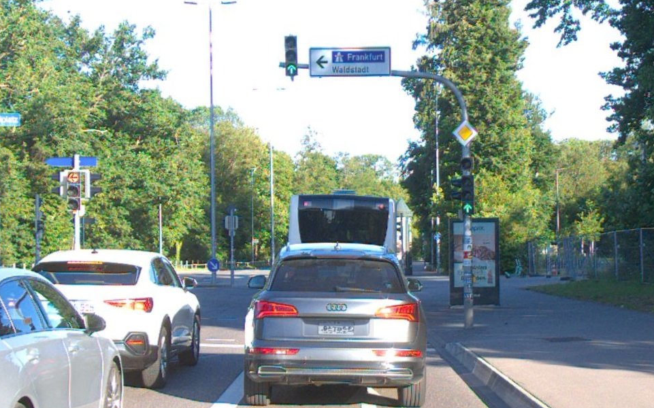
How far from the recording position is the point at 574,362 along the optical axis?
13.9m

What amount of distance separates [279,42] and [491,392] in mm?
12232

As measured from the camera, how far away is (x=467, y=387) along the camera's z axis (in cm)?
1308

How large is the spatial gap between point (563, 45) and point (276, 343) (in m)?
21.2

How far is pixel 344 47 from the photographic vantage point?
23.6m

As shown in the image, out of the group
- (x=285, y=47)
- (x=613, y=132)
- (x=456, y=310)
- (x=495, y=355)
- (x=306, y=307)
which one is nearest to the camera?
(x=306, y=307)

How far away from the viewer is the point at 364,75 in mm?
23564

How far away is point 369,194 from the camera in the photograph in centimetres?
2506

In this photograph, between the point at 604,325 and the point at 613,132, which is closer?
the point at 604,325

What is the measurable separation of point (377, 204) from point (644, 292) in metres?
10.5

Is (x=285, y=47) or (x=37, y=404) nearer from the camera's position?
(x=37, y=404)

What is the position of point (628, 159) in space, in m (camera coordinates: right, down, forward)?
(12.03, -1.70, 43.51)

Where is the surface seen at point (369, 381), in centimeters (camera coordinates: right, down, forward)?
(39, 160, 1027)

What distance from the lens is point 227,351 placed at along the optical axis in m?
17.4

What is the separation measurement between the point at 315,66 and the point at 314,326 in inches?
543

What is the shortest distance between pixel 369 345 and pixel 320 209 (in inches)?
572

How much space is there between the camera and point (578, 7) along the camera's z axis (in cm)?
2981

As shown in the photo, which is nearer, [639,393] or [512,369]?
[639,393]

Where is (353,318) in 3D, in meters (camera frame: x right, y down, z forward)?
(0.25, 1.03, 10.37)

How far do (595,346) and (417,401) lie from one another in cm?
610

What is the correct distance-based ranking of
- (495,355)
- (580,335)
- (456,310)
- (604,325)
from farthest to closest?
(456,310), (604,325), (580,335), (495,355)

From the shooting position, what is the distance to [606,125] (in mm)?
39689

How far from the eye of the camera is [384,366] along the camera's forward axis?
1025 cm
